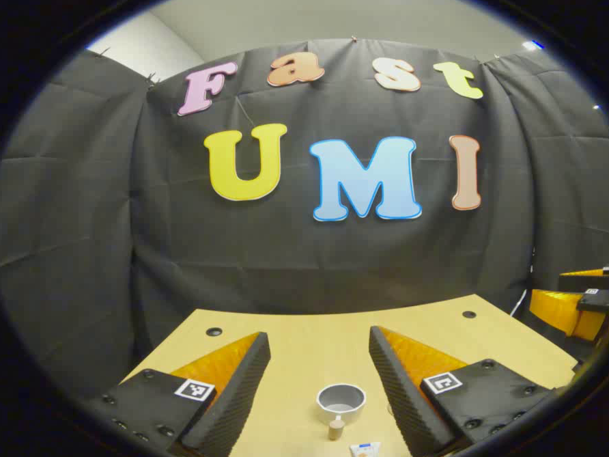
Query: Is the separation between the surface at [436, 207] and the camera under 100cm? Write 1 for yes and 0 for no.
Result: 1
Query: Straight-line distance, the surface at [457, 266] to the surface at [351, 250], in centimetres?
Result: 36.9cm
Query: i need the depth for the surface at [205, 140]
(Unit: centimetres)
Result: 60.2cm
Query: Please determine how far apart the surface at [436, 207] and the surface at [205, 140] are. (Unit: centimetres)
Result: 75.8cm
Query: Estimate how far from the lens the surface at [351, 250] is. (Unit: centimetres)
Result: 58.4cm
